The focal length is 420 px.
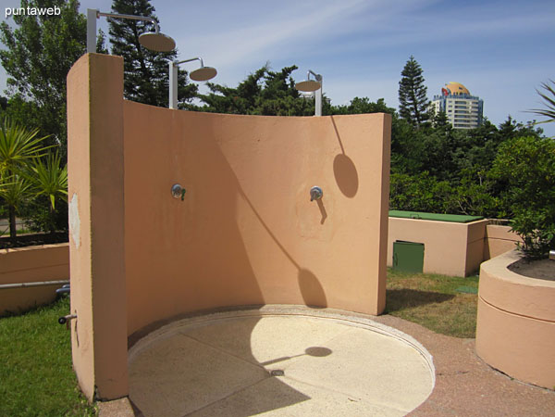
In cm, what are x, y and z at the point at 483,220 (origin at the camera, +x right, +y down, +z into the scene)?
(493, 28, 1012)

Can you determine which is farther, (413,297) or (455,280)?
(455,280)

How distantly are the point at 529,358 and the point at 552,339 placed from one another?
289 mm

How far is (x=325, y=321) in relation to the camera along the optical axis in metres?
6.43

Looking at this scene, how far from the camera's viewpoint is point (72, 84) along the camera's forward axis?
3.78 metres

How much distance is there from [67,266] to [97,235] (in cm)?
358

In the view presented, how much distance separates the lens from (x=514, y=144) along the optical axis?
617 centimetres

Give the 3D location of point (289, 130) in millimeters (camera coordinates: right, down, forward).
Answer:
(184, -1245, 6730)

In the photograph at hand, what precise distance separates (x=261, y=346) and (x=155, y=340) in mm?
1400

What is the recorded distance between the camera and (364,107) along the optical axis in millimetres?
32688

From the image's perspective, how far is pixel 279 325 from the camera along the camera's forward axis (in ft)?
20.5

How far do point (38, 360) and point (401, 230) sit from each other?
780 cm

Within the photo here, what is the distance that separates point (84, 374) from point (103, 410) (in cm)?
48

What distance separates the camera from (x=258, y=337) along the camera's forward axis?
5820 millimetres

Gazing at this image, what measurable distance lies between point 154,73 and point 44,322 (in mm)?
22073

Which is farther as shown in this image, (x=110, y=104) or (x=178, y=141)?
(x=178, y=141)

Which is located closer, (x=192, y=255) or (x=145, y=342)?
(x=145, y=342)

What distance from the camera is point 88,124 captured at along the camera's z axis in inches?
132

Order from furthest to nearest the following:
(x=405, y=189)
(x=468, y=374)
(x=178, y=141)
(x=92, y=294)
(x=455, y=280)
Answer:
1. (x=405, y=189)
2. (x=455, y=280)
3. (x=178, y=141)
4. (x=468, y=374)
5. (x=92, y=294)

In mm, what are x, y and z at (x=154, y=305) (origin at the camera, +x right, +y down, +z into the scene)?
(-1716, 1353, 5918)

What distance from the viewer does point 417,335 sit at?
18.0 ft

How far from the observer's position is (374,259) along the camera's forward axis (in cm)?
632

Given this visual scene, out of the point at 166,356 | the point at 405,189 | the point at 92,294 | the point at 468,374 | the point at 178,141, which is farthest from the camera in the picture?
the point at 405,189
